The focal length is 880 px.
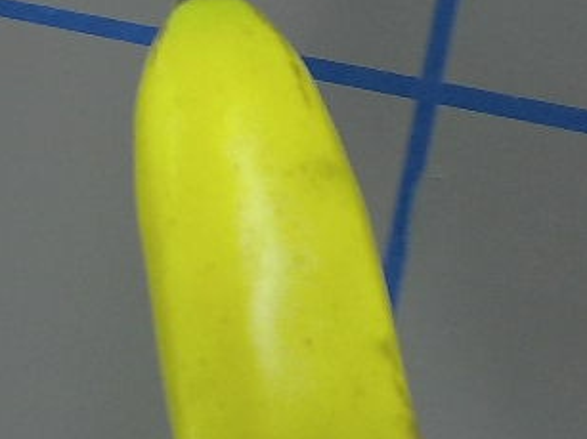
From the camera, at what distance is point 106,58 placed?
451 millimetres

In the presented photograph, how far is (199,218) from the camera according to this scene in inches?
5.58

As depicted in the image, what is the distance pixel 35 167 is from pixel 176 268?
0.35 meters

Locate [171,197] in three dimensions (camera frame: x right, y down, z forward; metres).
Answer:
(-0.020, -0.004, 0.146)

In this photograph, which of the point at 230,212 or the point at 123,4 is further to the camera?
the point at 123,4

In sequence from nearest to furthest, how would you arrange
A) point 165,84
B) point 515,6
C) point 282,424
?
1. point 282,424
2. point 165,84
3. point 515,6

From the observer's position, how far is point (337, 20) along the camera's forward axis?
1.355ft

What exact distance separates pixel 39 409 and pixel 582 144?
0.32m

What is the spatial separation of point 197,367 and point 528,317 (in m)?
0.29

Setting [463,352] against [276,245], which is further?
[463,352]

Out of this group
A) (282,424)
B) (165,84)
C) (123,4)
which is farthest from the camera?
(123,4)

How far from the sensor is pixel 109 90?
1.484ft

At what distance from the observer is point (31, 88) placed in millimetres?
466

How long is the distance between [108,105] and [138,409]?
0.526 feet

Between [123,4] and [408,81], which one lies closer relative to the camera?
[408,81]

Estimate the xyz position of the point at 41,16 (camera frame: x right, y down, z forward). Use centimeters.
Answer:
(-13.3, -10.8, 46.0)

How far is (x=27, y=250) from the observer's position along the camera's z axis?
1.565 feet

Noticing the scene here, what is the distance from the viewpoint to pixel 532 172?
0.39 meters

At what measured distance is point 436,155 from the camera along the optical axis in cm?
40.6

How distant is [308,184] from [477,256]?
274 mm

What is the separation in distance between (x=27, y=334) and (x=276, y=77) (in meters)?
0.37

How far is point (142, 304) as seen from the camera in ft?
1.51

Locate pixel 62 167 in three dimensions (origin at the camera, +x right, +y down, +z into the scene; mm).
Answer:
(-123, -28, 465)
